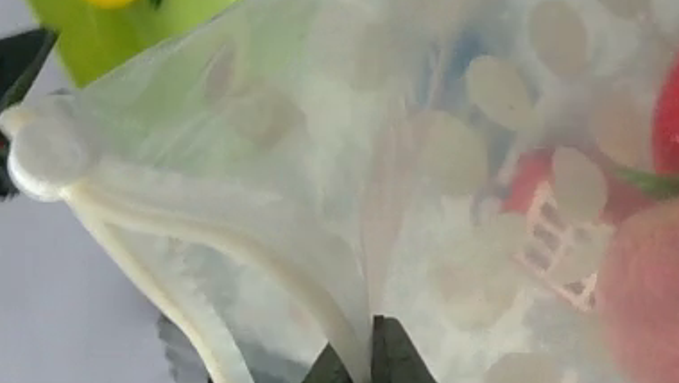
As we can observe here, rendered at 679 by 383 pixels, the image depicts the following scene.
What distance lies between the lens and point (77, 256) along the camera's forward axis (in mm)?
929

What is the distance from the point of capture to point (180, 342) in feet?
3.121

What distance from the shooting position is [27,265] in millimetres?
893

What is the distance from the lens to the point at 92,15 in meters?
0.743

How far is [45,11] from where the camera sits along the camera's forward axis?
733 mm

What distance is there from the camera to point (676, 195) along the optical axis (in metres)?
0.245

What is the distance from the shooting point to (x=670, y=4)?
267 mm

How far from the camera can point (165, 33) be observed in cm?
70.8

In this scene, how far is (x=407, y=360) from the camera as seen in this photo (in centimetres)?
11.2

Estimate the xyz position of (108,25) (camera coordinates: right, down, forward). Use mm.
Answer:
(-215, -154, 742)
